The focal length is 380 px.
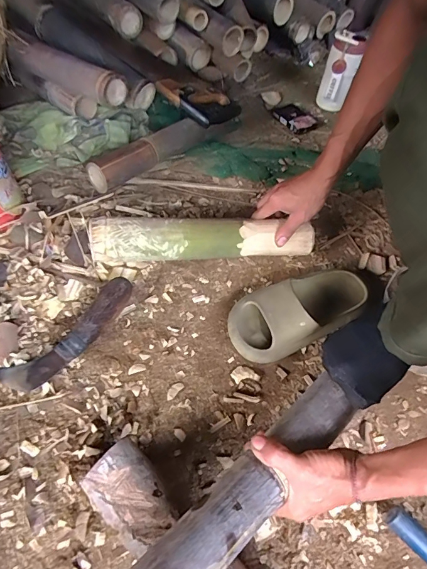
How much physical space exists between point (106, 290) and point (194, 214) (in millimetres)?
249

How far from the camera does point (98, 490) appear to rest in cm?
40.9

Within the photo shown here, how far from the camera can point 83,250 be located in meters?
0.622

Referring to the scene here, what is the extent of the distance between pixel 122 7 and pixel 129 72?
0.640ft

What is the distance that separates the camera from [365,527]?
1.482 ft

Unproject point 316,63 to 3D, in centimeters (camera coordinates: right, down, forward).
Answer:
(29.5, -63.1, 109.4)

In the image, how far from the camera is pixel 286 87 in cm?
100.4

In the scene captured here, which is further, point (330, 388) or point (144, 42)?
point (144, 42)

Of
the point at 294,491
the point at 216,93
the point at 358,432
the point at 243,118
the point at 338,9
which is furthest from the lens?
the point at 338,9

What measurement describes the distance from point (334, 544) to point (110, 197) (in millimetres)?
620

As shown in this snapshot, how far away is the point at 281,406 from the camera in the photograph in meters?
0.525

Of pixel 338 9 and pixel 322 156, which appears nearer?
pixel 322 156

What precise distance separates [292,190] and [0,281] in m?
0.460

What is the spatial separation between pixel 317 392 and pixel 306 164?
21.08 inches

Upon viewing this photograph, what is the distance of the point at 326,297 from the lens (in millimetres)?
609

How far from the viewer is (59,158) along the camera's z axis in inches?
30.07

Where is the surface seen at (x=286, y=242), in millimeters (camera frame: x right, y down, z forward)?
(121, -69, 634)

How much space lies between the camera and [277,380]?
54.8 cm

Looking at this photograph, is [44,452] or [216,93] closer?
[44,452]

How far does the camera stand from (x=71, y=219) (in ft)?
2.174

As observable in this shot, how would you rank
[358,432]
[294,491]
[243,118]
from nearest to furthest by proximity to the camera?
[294,491], [358,432], [243,118]

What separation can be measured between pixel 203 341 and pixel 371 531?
31.3 centimetres

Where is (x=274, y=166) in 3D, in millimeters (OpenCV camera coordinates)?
(127, -248, 802)
